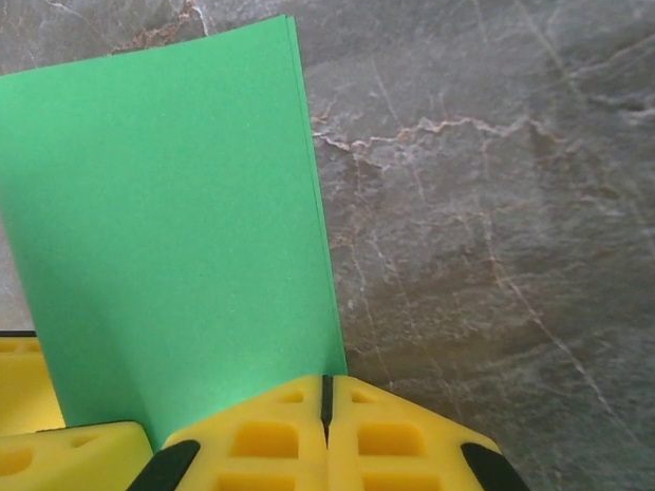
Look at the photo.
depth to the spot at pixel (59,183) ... 3.9 inches
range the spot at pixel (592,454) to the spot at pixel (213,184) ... 3.4 inches
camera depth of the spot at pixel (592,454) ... 2.7 inches
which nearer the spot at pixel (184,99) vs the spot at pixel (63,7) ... the spot at pixel (184,99)
